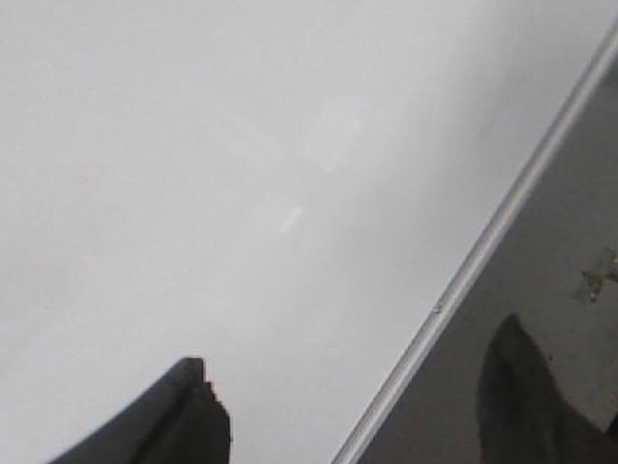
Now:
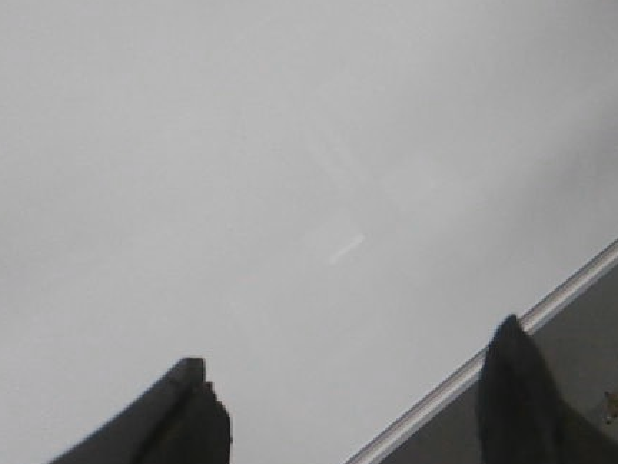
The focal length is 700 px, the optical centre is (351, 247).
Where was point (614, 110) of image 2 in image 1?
[483, 42]
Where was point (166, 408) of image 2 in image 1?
on the gripper
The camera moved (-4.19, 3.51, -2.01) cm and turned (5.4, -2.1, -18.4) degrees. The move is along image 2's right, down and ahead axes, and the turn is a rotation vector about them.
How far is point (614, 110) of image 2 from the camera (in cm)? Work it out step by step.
Match in image 1: (483, 42)
Lens distortion: small
Without the rotation = (483, 42) rotated by (-5.4, 2.1, 18.4) degrees = (554, 164)
Shift in x = 554 - 614 = -60 px
Pixels from centre = 554 - 351 = 203 px
Depth = (focal length * move right - pixels from centre * move ahead) / shift = (700 * (-4.19) - 203 * (-2.01)) / (-60) = (-2933 - (-408.03)) / (-60) = -2524.97 / (-60) = 42.1 cm
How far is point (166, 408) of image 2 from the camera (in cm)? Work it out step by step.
Match in image 1: it moves with the camera, so can't triangulate
Depth by eye ≈ 9.8 cm
